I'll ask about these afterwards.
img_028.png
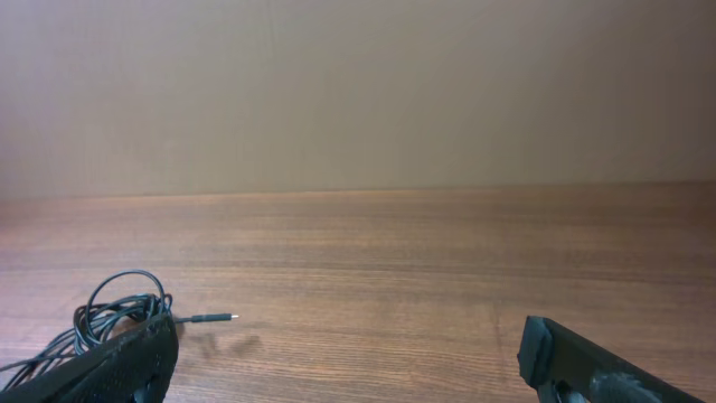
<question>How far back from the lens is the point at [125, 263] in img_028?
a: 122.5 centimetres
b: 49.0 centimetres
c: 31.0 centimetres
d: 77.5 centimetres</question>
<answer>b</answer>
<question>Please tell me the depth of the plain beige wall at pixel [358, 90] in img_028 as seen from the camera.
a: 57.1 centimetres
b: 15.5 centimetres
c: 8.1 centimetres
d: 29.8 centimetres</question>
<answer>a</answer>
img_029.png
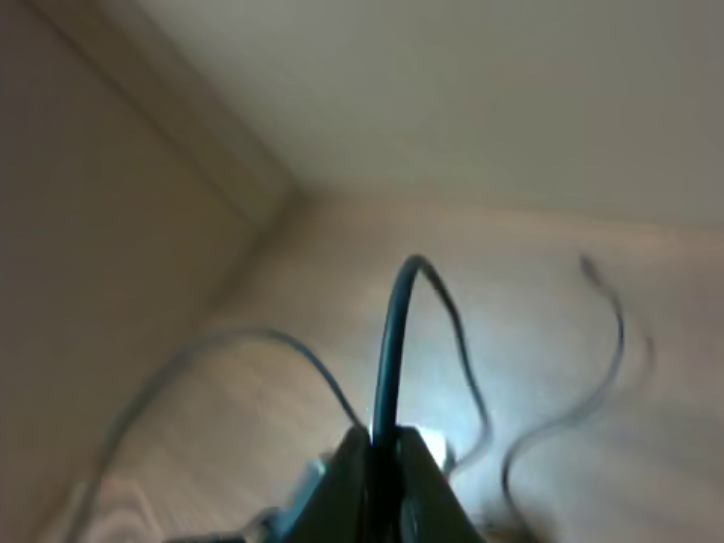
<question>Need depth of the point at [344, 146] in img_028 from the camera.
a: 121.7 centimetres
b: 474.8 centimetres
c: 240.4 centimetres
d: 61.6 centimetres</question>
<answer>d</answer>
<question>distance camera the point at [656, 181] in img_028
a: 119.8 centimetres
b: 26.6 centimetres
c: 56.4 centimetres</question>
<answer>c</answer>
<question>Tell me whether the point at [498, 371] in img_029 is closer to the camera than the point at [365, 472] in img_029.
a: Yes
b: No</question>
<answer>b</answer>
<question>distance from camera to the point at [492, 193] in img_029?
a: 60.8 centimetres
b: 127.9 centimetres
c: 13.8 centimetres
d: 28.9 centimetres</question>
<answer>a</answer>
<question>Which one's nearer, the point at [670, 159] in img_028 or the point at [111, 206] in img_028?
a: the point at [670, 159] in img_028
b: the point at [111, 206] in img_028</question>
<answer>a</answer>
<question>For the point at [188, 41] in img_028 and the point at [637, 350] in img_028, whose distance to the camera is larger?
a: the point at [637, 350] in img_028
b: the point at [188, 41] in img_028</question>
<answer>b</answer>
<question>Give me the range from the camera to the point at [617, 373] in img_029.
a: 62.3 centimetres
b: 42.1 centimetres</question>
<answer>b</answer>
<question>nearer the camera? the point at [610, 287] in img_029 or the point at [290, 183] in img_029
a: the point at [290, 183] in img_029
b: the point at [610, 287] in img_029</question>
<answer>b</answer>
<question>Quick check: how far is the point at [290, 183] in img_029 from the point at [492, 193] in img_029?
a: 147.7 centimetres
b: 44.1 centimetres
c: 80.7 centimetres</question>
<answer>b</answer>
